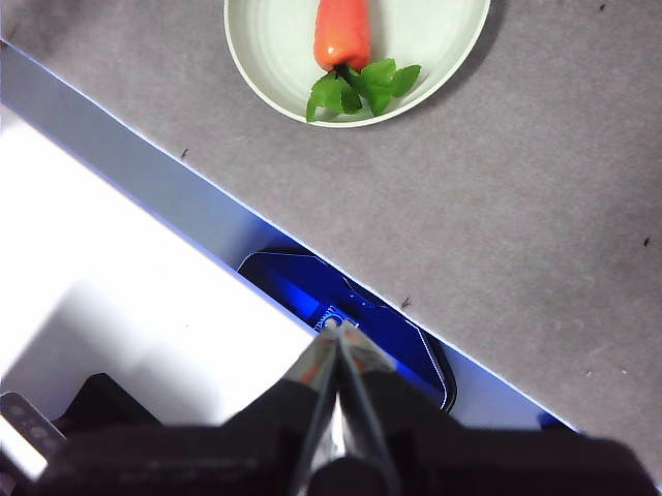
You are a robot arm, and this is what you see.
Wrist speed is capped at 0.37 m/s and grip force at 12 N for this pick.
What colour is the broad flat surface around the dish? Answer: It's a brownish grey.
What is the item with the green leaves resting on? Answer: on the plate
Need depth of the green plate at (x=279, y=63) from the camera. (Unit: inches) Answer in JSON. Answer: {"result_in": 14.7}
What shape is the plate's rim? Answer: round
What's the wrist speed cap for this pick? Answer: The wrist speed cap is 0.37 m/s.
